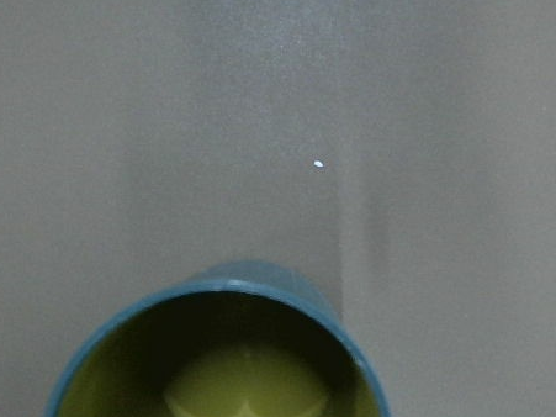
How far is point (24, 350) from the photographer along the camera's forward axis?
235mm

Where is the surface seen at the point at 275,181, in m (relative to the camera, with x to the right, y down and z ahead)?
(-0.001, -0.011, 0.233)

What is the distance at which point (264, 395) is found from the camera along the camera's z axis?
0.733ft

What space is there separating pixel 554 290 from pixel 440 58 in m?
0.11

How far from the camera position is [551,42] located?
0.758 ft

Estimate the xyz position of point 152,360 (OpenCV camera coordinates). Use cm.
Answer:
(-4.7, 5.8, 21.9)

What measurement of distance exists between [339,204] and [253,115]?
51 millimetres

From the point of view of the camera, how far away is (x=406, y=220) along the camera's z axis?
232mm

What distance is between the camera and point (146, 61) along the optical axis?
0.766 ft

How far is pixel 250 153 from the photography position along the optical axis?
0.23 metres

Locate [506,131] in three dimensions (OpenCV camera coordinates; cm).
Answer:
(9.5, -3.2, 23.2)

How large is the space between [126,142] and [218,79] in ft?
0.15

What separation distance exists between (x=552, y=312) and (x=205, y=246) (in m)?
0.14

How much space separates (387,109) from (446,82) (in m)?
0.03

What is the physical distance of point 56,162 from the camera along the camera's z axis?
0.769 ft

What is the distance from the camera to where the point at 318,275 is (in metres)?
0.23

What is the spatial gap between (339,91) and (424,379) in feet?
0.40

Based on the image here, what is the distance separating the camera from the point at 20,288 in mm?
235
